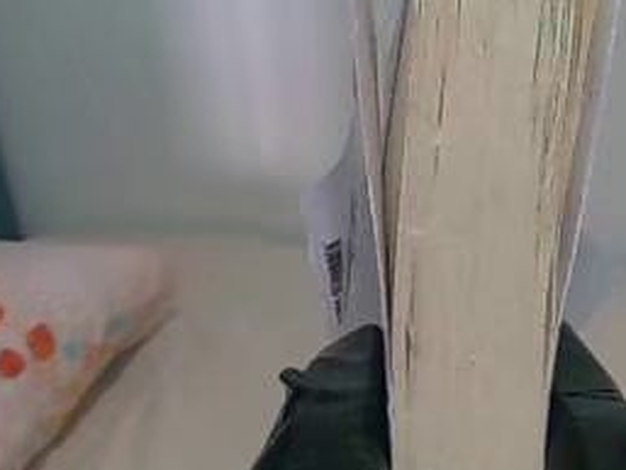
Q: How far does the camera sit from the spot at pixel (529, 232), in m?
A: 0.090 m or so.
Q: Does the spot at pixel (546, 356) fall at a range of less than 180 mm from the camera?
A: yes
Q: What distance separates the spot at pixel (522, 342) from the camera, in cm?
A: The spot at pixel (522, 342) sits about 8.5 cm away.
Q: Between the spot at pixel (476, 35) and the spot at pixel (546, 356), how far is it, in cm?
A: I get 3.2 cm.
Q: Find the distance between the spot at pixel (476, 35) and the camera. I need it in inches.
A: 3.8 in from the camera.
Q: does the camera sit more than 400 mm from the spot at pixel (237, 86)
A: yes
